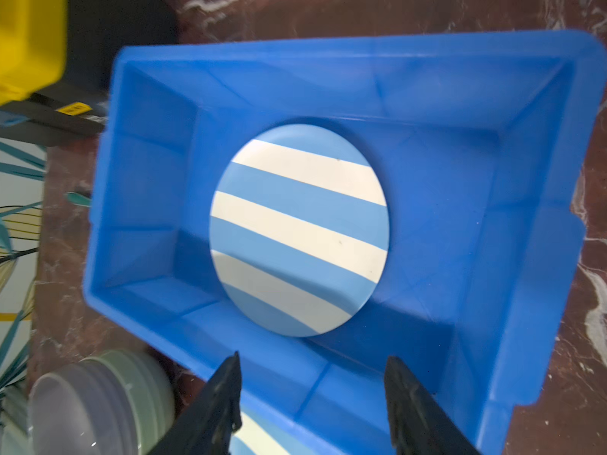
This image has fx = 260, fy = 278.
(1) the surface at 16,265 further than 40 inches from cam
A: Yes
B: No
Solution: B
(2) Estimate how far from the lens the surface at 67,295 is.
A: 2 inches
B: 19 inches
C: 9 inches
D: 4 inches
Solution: B
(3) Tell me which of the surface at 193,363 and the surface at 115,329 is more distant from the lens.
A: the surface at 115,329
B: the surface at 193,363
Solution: A
